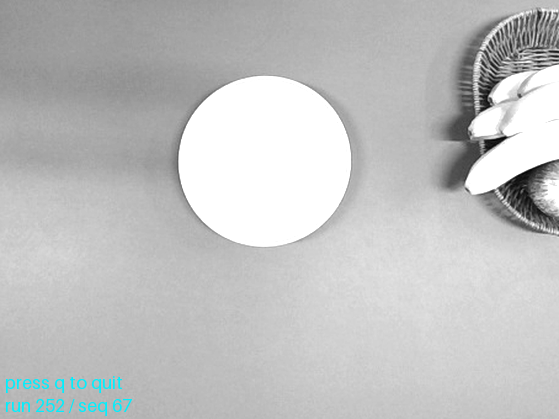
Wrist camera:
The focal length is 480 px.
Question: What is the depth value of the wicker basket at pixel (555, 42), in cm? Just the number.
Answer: 60.6

